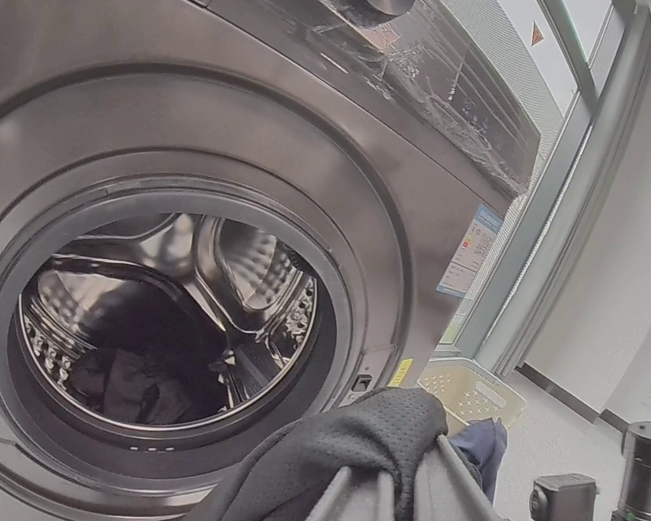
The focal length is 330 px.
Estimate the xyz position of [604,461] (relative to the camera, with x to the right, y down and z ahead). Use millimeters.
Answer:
(1410, 1110, 1186)

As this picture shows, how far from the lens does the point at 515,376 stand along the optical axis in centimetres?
205.1

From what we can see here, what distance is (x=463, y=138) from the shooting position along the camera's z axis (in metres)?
0.270

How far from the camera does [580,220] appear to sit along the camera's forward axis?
166.0 cm

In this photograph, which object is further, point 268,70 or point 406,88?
point 406,88

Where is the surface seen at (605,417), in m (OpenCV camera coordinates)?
(1.966, 1.195, 1.714)

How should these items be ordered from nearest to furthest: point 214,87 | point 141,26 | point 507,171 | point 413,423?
point 413,423, point 141,26, point 214,87, point 507,171

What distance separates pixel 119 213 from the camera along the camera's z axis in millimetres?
191

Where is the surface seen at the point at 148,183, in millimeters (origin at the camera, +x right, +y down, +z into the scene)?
(-109, -45, 192)

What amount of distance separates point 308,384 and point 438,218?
0.229 m

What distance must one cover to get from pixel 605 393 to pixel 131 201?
8.496ft

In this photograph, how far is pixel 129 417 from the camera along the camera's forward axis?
417 millimetres

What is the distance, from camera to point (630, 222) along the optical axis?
1641 mm

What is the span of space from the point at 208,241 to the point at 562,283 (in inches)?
89.06

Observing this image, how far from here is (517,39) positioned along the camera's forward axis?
118.3 centimetres

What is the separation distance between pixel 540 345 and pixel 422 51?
2.433 m

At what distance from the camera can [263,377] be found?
529 mm

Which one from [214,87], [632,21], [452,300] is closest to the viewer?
[214,87]

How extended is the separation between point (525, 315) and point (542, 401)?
62.6cm

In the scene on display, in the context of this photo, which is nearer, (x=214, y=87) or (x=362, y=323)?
(x=214, y=87)

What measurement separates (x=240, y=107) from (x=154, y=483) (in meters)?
0.358

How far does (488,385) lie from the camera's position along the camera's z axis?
0.867 metres

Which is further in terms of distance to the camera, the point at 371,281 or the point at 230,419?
the point at 230,419
